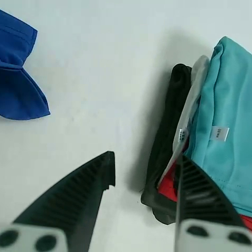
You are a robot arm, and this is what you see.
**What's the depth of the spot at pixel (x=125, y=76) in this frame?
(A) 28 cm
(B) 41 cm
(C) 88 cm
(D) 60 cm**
A

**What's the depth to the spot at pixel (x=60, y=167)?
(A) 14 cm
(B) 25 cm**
B

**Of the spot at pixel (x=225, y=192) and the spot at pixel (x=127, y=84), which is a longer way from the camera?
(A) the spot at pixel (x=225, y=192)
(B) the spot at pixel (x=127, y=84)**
B

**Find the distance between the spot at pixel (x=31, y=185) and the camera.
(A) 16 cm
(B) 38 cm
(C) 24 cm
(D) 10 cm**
C

